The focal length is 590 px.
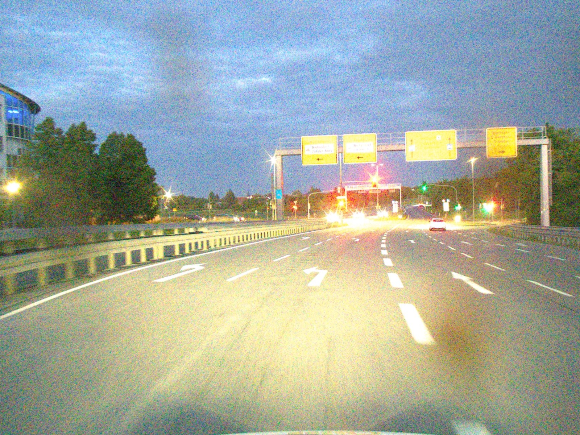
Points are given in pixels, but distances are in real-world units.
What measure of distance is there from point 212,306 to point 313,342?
3.23 meters

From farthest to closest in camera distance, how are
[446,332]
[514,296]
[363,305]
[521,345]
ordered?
1. [514,296]
2. [363,305]
3. [446,332]
4. [521,345]

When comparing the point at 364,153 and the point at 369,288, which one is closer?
the point at 369,288

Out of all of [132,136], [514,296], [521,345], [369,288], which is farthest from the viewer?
[132,136]

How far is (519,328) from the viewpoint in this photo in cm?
853

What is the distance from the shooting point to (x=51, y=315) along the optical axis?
30.7 ft

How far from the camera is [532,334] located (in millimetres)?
8113

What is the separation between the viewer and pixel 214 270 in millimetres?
16566

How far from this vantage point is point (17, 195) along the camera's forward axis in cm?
5525

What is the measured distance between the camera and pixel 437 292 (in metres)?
12.8

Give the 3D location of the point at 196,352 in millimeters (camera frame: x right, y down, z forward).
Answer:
(-1078, 1485, 6807)

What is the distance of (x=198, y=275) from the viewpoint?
15254 mm

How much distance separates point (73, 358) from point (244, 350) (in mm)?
1876

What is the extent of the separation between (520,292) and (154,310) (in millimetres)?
8189

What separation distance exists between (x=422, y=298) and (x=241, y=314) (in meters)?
4.09

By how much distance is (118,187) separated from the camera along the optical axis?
74.1 m

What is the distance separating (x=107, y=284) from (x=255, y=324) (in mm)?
5908

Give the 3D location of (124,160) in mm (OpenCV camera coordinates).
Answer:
(-21112, -6935, 75109)

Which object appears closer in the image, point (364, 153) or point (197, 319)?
point (197, 319)

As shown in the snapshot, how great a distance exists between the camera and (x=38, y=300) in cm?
1078

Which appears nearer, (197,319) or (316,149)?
(197,319)

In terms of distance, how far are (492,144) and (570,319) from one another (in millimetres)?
39141

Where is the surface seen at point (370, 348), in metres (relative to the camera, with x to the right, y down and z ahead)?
(0.97, 1.50, 7.02)
